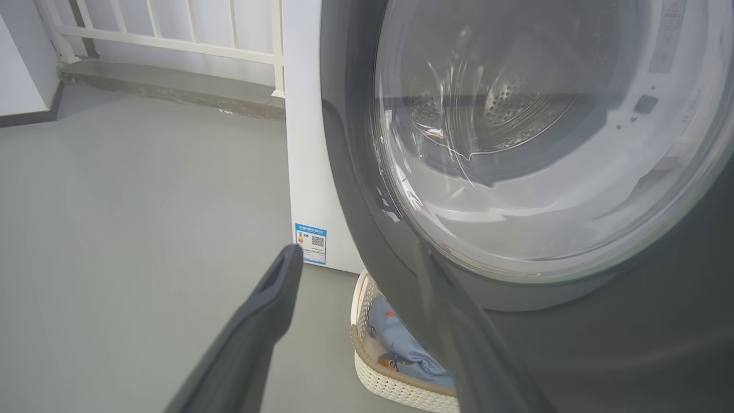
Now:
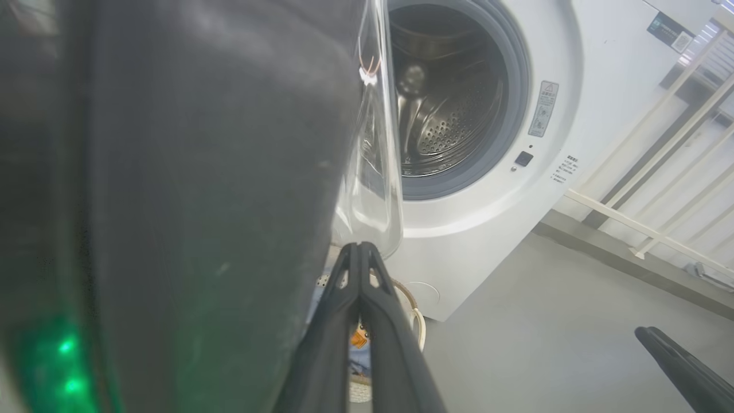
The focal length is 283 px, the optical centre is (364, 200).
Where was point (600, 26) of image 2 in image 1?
out of view
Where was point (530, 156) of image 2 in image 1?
[653, 99]
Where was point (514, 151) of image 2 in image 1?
[631, 97]
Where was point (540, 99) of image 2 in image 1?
[662, 24]
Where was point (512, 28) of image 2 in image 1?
out of view
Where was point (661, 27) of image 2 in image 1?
out of view
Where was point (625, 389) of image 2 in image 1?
out of view
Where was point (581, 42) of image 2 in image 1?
out of view
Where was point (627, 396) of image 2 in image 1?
out of view
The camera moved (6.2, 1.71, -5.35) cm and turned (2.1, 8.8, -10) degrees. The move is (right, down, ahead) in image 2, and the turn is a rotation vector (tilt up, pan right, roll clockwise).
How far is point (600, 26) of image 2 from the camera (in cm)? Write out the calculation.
In image 1: out of view, so can't triangulate
Estimated depth: about 34.4 cm
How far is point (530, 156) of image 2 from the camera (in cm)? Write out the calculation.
In image 1: (653, 99)
Lens distortion: too large to triangulate
Estimated depth: about 46.0 cm
